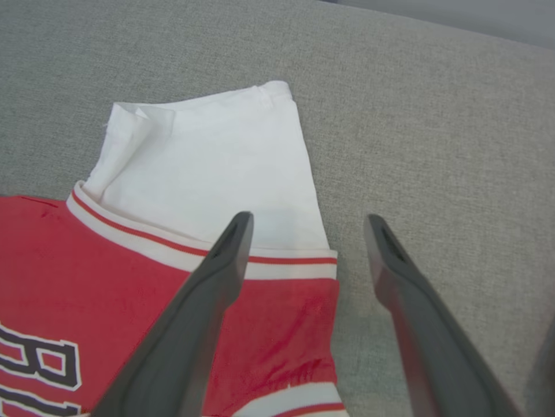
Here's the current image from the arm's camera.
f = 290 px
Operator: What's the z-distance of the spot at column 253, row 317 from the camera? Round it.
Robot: 16 centimeters
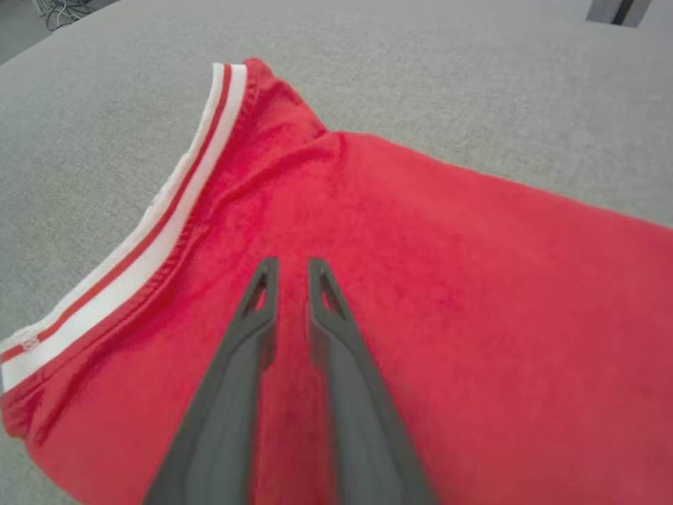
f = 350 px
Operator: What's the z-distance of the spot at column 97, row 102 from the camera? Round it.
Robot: 24 centimeters
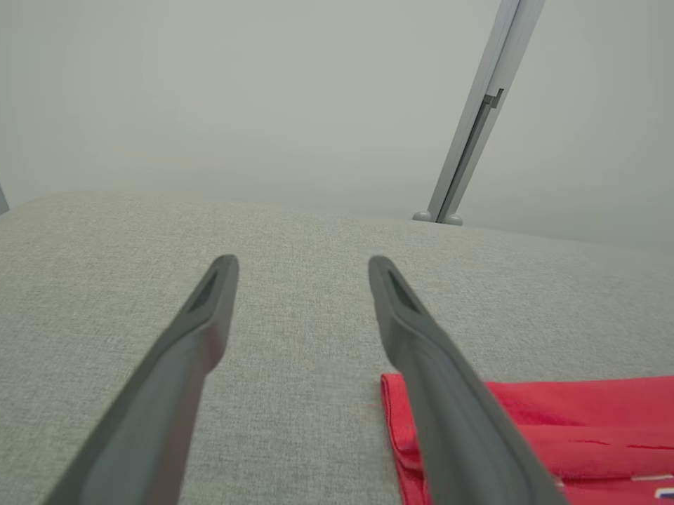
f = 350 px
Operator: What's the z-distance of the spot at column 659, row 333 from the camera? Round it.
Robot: 33 centimeters
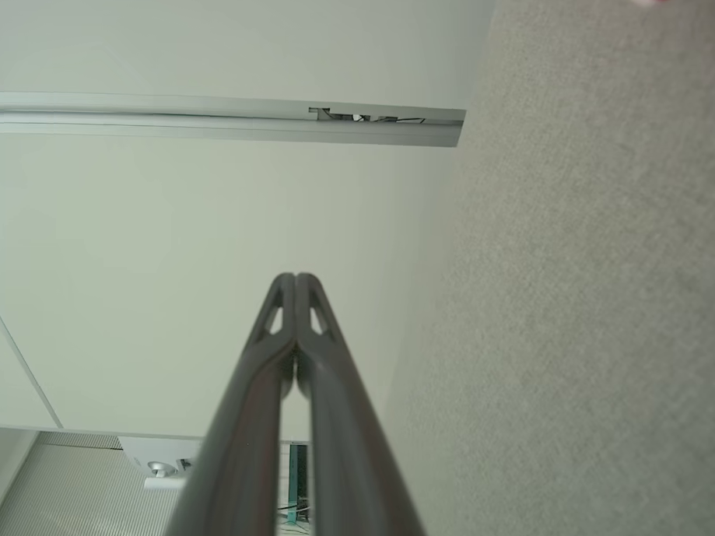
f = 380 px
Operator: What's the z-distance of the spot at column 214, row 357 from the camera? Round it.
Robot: 94 centimeters
